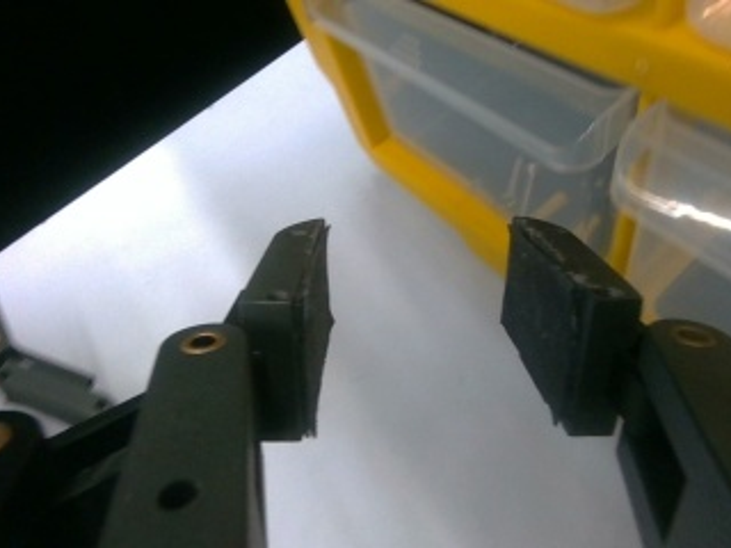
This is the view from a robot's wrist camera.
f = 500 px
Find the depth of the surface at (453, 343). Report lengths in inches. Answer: 7.7 inches
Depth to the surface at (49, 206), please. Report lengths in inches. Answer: 14.5 inches
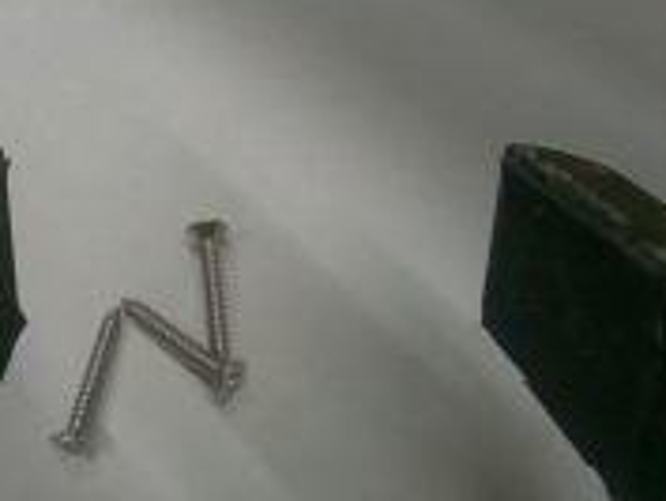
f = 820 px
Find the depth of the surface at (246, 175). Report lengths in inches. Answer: 5.6 inches
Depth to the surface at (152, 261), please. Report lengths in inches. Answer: 5.4 inches
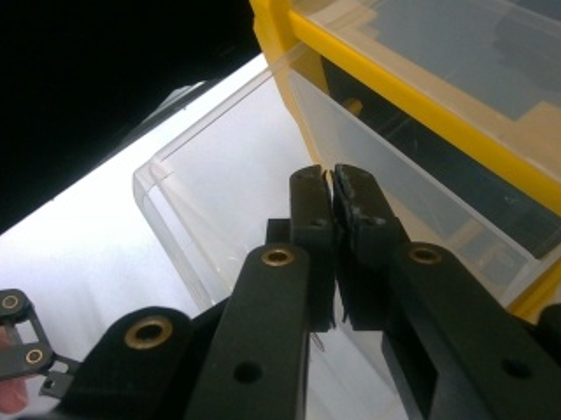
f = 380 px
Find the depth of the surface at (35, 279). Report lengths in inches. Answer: 10.7 inches
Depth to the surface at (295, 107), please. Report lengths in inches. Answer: 7.2 inches
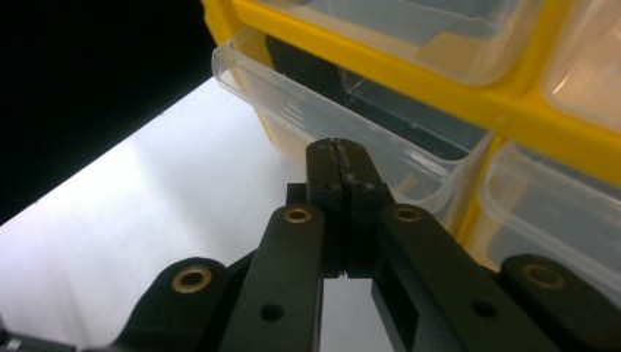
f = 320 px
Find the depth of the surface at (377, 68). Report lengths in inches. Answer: 4.0 inches
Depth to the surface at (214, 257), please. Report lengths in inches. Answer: 8.1 inches
